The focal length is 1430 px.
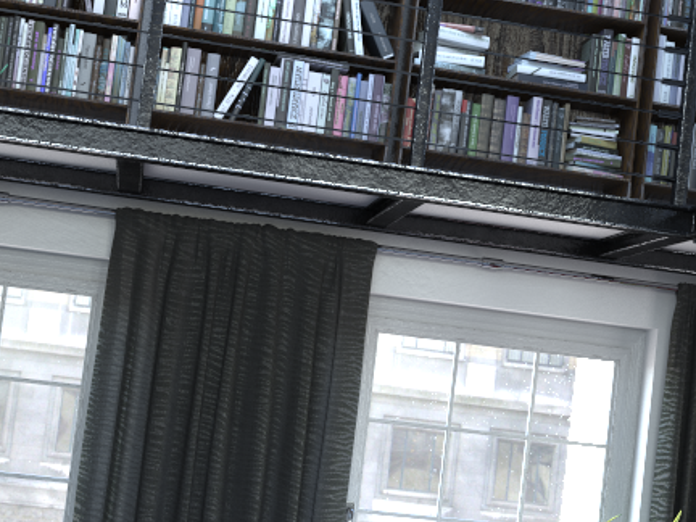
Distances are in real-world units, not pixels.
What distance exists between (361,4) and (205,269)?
1.09 m

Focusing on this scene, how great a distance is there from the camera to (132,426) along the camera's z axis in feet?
16.3

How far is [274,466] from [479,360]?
0.93m

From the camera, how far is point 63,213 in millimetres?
5121

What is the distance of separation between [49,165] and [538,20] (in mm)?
1864

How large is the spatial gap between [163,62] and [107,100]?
0.24 m

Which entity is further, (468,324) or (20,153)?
(468,324)

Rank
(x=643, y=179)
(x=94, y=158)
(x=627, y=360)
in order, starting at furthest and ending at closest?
(x=627, y=360) > (x=643, y=179) > (x=94, y=158)

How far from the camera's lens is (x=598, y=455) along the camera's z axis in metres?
5.49

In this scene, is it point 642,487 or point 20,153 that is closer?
point 20,153

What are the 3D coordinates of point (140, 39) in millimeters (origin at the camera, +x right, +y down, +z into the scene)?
(-747, -799, 5218)

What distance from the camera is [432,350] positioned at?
5429mm

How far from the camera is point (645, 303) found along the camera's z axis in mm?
5419

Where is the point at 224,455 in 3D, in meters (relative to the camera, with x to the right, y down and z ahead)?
(-0.43, 0.69, 5.03)

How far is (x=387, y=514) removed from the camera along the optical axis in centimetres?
533

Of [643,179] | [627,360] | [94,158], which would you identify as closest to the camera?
[94,158]

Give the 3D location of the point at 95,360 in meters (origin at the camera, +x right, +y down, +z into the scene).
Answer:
(-0.89, 0.35, 5.05)

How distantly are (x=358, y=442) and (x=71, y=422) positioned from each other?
3.46ft

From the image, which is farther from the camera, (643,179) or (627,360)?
(627,360)

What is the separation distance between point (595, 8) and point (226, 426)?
2008mm

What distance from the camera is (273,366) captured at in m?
5.07

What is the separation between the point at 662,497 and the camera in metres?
5.27

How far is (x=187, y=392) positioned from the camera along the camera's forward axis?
5052 millimetres
